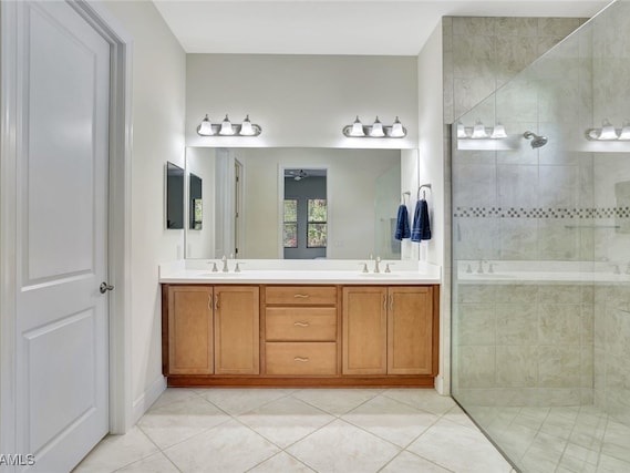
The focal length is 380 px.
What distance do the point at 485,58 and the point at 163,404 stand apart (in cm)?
325

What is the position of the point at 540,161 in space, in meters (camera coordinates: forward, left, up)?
(1.82, -1.07, 0.36)

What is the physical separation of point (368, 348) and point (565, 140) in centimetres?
179

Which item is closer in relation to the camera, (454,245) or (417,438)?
(417,438)

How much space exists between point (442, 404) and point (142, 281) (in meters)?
2.12

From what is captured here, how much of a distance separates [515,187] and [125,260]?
2.15m

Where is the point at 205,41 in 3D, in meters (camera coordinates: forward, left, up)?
(3.05, 0.87, 1.55)

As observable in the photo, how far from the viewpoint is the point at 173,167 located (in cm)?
296

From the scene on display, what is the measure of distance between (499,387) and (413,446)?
59 centimetres

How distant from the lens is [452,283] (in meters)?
2.72

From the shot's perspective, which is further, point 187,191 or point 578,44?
point 187,191

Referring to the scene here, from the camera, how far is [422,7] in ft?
8.39

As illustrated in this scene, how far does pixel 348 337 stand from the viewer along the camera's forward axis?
2.77m

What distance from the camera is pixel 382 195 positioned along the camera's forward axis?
11.0 ft

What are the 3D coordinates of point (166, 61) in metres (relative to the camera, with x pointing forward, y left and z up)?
(2.80, 1.09, 1.28)

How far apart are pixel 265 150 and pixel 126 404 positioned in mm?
2176

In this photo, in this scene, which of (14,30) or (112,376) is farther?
(112,376)

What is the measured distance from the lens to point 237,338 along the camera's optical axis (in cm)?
276

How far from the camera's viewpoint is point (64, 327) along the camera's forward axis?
175 cm

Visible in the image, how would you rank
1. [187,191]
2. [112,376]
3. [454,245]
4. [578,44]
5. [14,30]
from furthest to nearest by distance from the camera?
[187,191]
[454,245]
[112,376]
[578,44]
[14,30]

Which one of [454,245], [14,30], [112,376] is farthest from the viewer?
[454,245]

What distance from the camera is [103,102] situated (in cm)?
205

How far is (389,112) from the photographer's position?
332 centimetres
